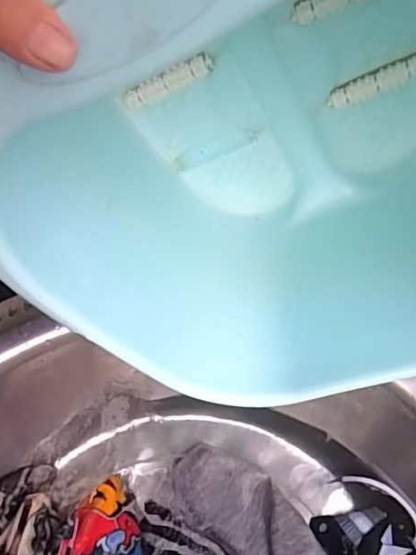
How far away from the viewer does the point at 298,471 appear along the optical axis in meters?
0.589

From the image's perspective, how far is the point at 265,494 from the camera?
0.566 meters

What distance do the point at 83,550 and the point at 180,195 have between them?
1.224ft

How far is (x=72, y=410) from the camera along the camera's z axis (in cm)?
59.4

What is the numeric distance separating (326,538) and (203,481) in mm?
141

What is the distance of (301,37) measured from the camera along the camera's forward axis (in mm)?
409

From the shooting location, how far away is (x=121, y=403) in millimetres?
596

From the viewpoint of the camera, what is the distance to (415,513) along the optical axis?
53.9cm

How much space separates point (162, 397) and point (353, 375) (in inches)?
10.59

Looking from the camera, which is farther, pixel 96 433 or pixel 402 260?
pixel 96 433

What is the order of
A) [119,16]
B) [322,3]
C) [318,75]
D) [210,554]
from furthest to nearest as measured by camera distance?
[210,554]
[318,75]
[322,3]
[119,16]

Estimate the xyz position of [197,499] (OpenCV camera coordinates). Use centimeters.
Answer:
(-1.0, 24.1, 56.4)

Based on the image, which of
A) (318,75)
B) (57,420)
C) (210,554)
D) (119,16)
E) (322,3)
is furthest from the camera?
(57,420)

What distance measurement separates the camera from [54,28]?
0.186 m

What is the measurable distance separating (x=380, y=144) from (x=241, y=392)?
263mm

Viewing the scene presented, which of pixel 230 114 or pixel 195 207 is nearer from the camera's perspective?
pixel 230 114

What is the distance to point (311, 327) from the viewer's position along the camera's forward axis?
464 mm

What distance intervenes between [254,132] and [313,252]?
12.9cm

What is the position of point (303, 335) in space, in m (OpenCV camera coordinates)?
(0.087, 0.052, 0.463)

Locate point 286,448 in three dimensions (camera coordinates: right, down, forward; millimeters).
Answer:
(94, 201, 605)

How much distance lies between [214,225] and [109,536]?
0.338 meters

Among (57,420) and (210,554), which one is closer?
(210,554)

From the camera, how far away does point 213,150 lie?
1.679 feet
